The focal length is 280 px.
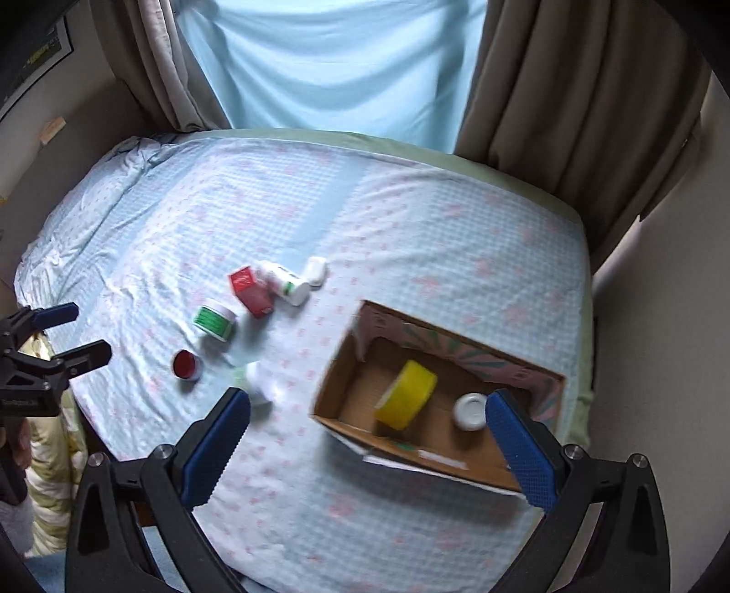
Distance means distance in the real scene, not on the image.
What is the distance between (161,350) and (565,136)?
1003 millimetres

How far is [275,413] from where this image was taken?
0.393 m

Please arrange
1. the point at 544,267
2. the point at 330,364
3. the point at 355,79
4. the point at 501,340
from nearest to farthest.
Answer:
the point at 330,364 < the point at 501,340 < the point at 544,267 < the point at 355,79

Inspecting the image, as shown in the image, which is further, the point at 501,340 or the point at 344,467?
the point at 501,340

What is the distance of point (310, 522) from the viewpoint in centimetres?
31.9

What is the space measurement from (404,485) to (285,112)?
1.175 m

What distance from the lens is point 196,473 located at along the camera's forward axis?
62 mm

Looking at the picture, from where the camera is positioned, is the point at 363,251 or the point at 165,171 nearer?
the point at 363,251

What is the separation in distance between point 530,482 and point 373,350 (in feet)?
1.153

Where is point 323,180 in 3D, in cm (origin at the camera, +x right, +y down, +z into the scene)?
(-9.4, -29.5, 58.2)

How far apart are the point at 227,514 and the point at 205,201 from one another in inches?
26.95

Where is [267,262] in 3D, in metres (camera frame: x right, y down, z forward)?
(-0.170, -0.085, 0.463)

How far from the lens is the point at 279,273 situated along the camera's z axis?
0.445 m

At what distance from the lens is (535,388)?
1.148ft

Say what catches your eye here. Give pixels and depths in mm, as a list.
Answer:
- white bottle [285, 283]: 436 mm
- cardboard box [338, 392]: 369 mm
- yellow tape roll [406, 402]: 317 mm
- white-capped jar [470, 411]: 339 mm
- small white container [316, 272]: 477 mm
- green jar [213, 320]: 405 mm

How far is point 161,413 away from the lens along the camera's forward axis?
38.3 centimetres

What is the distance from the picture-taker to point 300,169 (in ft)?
1.990

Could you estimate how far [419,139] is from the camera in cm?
79.9
